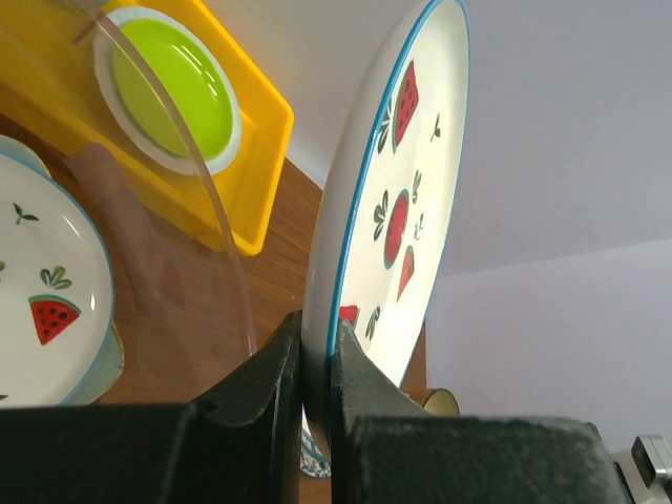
Depth estimate for the point at 254,391, please. Report lengths in centimetres.
8.0
Could you estimate how far the yellow tray at 252,137 is from the camera? Report lengths in centimetres.
58.7
Of the two, the point at 3,145 and the point at 225,92, which is closest to the camera?
point at 3,145
how far apart the lime-green plate at 173,89 and the yellow tray at 252,137
Report lengths in centimetres.
15.4
Tell me how far into the scene the point at 265,323 sits, measured from the camera. Report lengths in centimetres.
54.7
Quick one: depth of the lime-green plate at 173,89? Report lengths in centimetres.
44.3
